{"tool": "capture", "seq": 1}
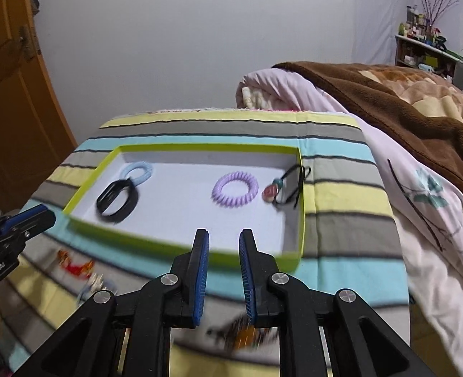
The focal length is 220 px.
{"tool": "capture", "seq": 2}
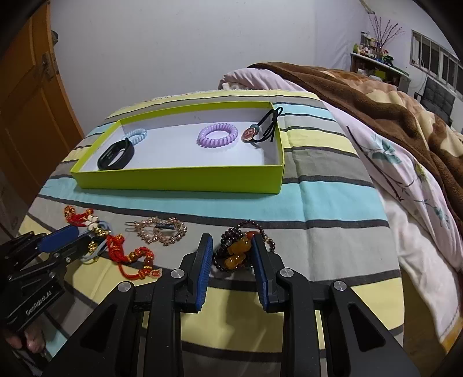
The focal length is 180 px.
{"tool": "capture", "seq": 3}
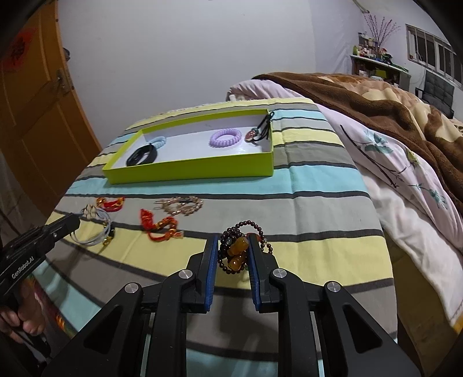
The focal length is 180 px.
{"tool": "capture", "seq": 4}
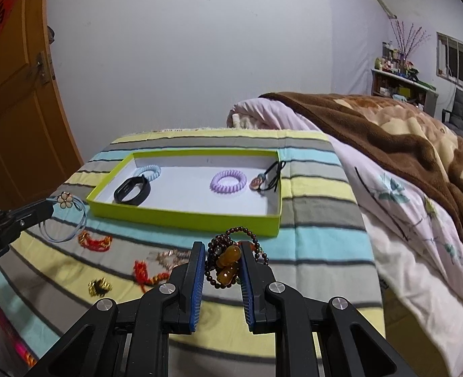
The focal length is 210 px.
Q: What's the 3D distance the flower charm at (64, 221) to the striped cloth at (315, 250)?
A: 0.387 meters
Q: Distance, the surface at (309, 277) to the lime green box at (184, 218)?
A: 0.154 meters
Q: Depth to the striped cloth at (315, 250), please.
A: 0.210 meters
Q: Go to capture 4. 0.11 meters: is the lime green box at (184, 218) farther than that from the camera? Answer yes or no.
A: Yes
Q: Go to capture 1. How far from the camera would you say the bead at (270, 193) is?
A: 0.247 meters
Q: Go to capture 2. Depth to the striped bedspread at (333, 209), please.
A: 0.143 meters
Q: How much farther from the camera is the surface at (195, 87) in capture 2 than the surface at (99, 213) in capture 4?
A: 0.895 meters
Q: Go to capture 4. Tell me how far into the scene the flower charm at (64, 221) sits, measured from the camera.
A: 0.270 meters
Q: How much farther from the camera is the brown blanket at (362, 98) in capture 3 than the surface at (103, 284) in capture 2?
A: 0.311 meters
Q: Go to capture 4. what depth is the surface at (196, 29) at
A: 1.036 meters
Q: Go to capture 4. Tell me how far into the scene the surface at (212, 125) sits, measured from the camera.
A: 1.465 meters
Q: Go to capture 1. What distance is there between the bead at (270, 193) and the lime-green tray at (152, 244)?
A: 0.138 meters
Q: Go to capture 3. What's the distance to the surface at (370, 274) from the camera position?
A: 0.104 meters
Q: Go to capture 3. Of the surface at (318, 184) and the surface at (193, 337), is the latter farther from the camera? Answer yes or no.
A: No
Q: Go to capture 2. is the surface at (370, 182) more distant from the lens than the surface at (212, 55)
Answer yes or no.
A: No
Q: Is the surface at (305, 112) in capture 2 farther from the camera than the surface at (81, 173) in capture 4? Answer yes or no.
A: No
